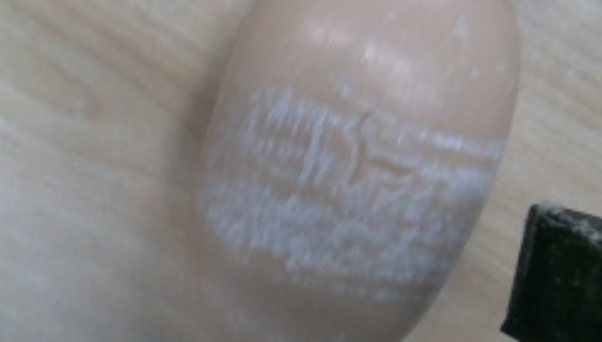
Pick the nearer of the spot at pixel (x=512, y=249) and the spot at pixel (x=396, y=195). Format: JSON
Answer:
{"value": "spot at pixel (x=396, y=195)"}
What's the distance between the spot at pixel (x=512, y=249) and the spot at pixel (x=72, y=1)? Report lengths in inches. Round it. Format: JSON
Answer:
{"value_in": 5}
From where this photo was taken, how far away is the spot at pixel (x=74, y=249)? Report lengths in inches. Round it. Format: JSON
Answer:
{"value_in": 5}
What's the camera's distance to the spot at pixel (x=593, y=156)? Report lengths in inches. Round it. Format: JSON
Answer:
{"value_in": 5}
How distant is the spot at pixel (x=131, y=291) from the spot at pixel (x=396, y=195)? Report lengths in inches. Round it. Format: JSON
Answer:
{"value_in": 3}
